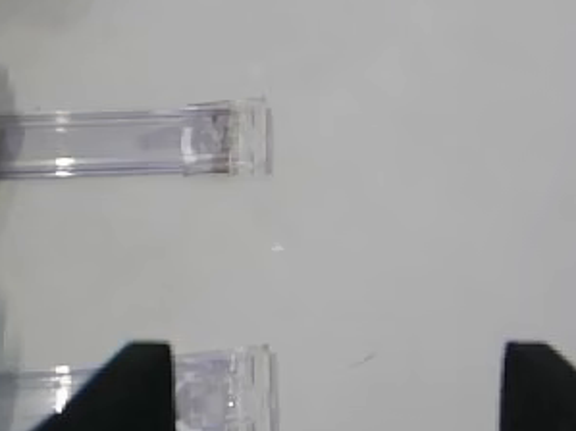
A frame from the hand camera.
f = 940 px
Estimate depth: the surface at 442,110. The surface at 442,110 appears at a camera distance of 40.3 centimeters.
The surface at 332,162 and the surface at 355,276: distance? Measured point to point, the surface at 332,162 and the surface at 355,276 are 5.7 centimeters apart.
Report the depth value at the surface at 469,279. The surface at 469,279 sits 34.8 centimeters from the camera.
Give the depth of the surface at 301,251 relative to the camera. The depth of the surface at 301,251 is 35.6 centimeters.
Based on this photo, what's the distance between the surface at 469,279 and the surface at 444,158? Going straight from the surface at 469,279 to the surface at 444,158 covers 6.0 centimeters.
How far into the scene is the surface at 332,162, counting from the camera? The surface at 332,162 sits 38.3 centimeters from the camera.
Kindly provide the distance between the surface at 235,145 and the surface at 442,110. As the crow flies, the surface at 235,145 to the surface at 442,110 is 9.1 centimeters.
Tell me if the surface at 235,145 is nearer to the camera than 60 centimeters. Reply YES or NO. YES
